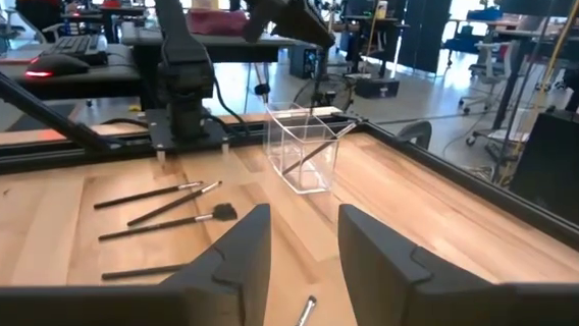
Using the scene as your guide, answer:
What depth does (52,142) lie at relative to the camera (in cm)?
50.3

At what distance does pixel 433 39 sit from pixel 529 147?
2983mm

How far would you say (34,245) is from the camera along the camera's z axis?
32.8cm

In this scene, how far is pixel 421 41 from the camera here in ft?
15.186

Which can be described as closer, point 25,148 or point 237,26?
point 25,148

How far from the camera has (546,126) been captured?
6.570ft

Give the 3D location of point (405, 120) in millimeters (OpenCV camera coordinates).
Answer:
(1211, -444, 3527)

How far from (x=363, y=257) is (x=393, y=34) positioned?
4.773 m

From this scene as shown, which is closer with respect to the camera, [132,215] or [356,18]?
[132,215]

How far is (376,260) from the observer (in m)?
0.077

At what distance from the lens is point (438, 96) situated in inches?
177.62

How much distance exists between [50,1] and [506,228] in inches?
172.83

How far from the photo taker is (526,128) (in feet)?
9.515

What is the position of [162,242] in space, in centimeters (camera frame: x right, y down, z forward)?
(-13.6, 8.5, 34.8)

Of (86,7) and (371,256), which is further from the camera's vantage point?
(86,7)

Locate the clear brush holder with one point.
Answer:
(303, 147)

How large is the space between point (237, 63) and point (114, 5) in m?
3.109

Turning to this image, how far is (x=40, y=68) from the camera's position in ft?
2.301
